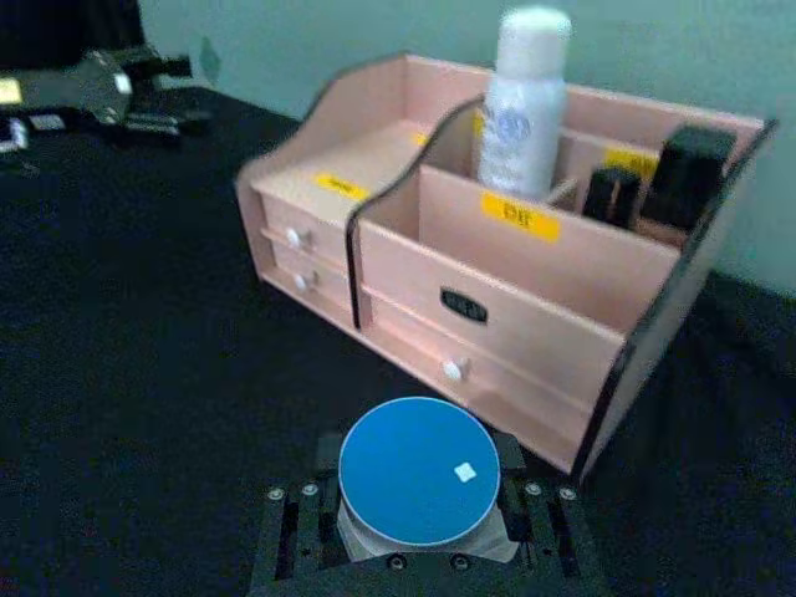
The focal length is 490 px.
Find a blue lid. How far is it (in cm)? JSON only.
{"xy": [418, 459], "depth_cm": 14.1}
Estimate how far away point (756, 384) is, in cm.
29.7
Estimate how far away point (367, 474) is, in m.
0.138
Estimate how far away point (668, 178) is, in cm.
23.5
